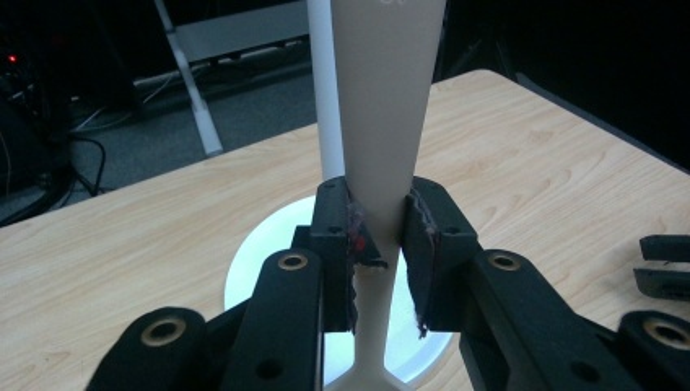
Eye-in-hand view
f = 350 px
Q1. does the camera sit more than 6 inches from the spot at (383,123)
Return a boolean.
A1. False

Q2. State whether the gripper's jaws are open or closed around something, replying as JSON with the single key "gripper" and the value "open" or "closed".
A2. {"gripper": "closed"}

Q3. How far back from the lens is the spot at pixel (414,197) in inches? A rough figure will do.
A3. 4

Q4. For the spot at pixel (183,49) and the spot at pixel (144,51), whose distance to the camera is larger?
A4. spot at pixel (144,51)

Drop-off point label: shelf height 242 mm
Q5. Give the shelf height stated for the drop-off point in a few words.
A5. 242 mm

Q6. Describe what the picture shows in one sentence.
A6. A black gripper holds a pale, tapered object upright over a round white plate on a light wood-grain table.

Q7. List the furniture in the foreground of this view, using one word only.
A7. Table

